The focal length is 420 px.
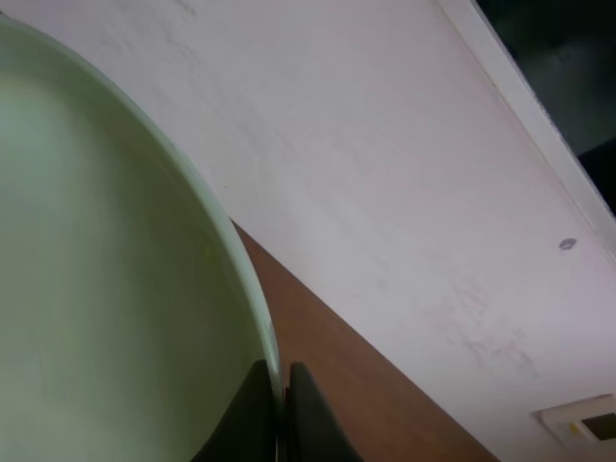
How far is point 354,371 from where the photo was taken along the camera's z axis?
656 millimetres

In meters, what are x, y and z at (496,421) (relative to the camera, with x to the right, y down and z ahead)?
(0.357, 0.363, 0.816)

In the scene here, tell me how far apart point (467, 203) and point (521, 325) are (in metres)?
0.24

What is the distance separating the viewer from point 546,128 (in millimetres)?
476

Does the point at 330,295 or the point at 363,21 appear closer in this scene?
the point at 363,21

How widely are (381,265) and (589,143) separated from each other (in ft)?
0.94

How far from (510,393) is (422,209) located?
0.43 meters

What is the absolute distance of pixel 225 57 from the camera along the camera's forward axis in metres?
0.47

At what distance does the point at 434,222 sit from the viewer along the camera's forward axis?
1.853 ft

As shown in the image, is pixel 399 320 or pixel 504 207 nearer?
pixel 504 207

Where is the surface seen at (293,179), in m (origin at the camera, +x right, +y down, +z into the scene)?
(-0.020, -0.069, 0.552)

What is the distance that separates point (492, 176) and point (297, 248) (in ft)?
0.90

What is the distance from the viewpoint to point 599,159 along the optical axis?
494 mm

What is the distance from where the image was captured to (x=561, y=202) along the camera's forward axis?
1.720 ft

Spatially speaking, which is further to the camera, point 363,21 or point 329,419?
point 363,21

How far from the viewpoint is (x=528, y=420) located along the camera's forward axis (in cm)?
79.8

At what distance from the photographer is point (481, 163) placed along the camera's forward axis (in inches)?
19.95
